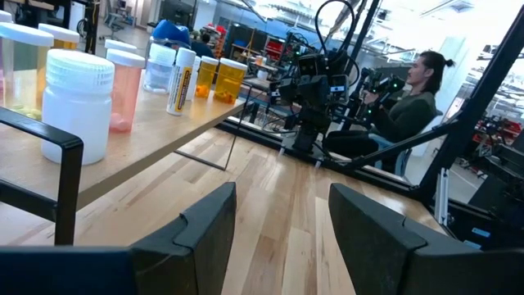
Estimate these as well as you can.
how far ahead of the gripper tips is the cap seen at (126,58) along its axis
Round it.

10cm.

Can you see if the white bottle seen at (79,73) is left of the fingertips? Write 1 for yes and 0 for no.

1

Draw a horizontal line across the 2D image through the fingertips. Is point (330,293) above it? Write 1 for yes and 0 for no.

0.

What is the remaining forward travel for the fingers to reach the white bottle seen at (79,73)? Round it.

4cm.

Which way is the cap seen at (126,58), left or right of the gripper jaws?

Left.

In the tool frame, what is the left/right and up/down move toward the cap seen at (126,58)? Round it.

11cm to the left; 5cm up.

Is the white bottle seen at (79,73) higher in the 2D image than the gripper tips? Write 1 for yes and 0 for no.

1.

